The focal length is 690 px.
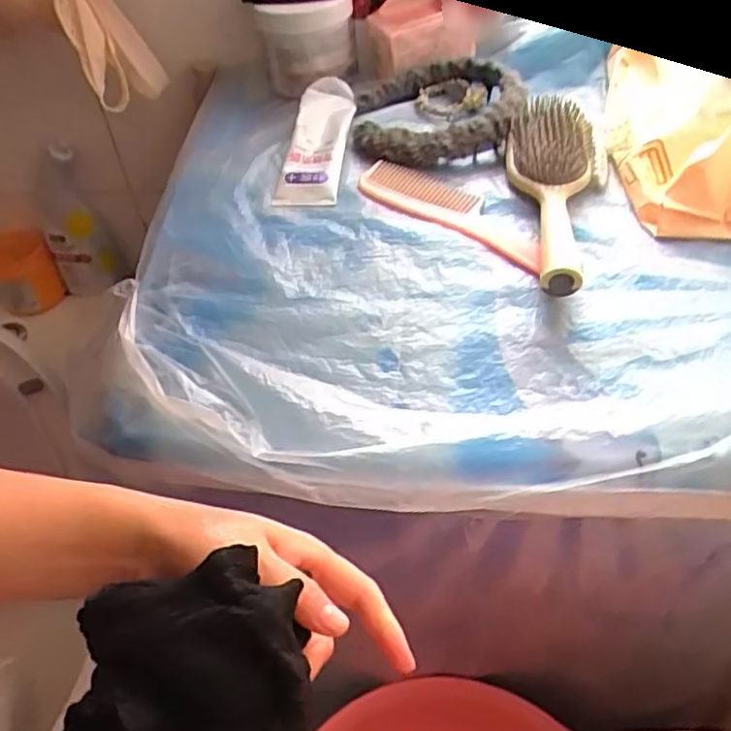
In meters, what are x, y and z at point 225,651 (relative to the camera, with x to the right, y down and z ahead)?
(-0.054, 0.111, 0.266)

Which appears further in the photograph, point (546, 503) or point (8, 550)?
point (546, 503)

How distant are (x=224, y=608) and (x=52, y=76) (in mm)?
723

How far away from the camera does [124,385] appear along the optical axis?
0.521 meters

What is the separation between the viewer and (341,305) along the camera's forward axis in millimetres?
533

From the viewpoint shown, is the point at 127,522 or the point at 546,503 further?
the point at 546,503

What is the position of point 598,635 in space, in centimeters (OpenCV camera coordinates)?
(20.8, 24.1, 61.4)

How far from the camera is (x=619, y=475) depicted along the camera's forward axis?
45.5 cm

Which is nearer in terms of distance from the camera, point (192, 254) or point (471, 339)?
point (471, 339)

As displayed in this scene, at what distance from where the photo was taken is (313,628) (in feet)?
1.078

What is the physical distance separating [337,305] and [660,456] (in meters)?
0.254

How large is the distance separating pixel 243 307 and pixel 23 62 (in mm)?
489

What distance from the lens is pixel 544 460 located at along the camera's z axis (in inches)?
18.15

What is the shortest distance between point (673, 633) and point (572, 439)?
10.37 inches

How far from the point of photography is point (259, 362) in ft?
1.689

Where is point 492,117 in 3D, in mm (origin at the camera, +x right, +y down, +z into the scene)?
(109, -212, 588)

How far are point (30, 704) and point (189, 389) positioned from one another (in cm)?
81.8

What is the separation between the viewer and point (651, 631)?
0.595 metres

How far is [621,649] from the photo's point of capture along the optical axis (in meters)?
0.629

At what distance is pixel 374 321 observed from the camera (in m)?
0.523

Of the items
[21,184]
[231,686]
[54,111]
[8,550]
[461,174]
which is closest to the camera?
[231,686]

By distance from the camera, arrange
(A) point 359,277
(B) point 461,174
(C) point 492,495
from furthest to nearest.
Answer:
1. (B) point 461,174
2. (A) point 359,277
3. (C) point 492,495

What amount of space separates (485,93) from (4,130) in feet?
2.098
